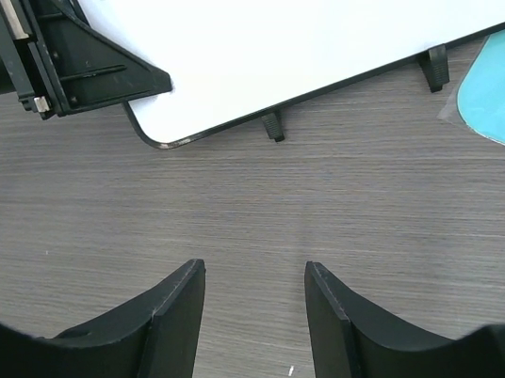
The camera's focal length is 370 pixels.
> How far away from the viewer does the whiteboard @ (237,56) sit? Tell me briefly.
I'd estimate 11.7 inches.
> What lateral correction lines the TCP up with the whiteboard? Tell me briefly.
Just about 0.6 inches left.
